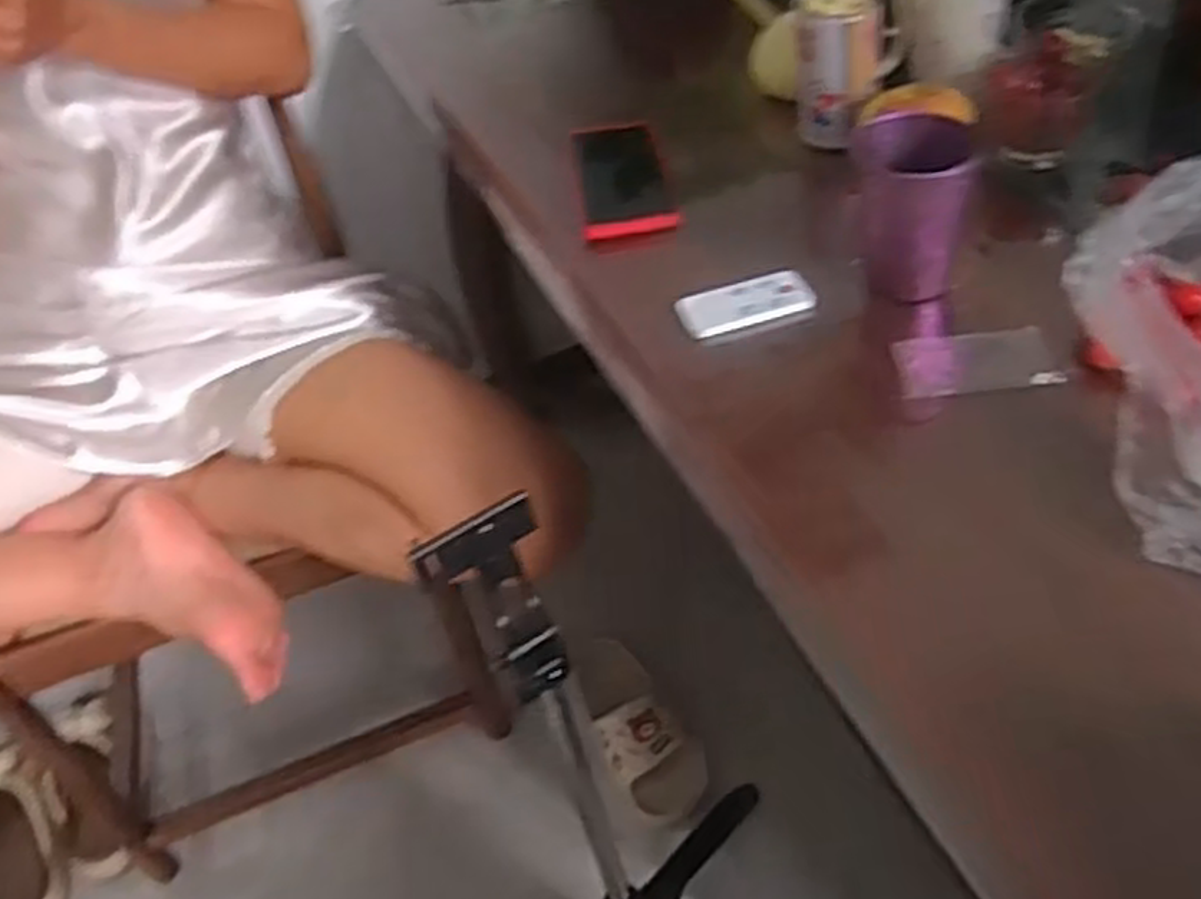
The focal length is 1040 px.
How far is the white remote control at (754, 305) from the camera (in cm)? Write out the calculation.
Edges: (680, 323), (811, 288)
Actual span parallel to the image plane ≈ 9.3 cm
Apparent span = √((811 − 680)² + (323 − 288)²) = 136 px
Depth = focal length × actual span / apparent span = 1040 × 9.3 / 136 = 71.1 cm
